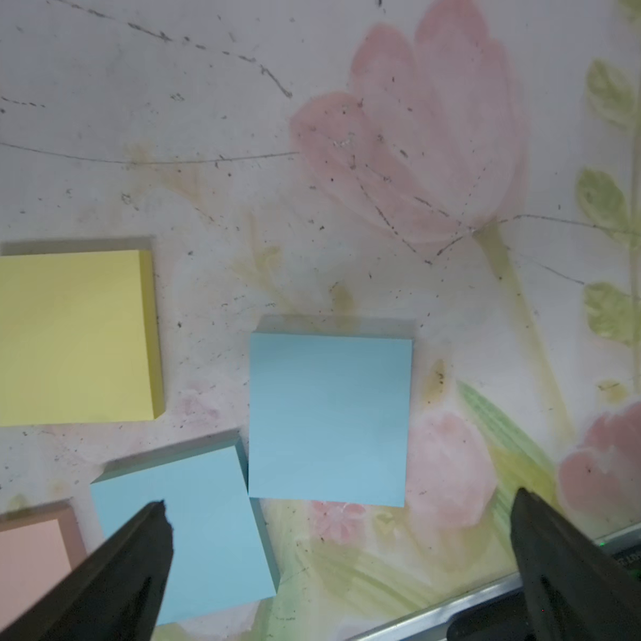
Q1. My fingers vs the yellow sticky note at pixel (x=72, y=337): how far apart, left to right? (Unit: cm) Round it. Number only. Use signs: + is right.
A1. -13

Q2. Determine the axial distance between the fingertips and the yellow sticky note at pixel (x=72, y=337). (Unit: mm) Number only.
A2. 86

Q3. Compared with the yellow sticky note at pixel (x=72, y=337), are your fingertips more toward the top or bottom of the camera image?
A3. bottom

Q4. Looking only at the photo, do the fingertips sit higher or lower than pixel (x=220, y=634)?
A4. higher

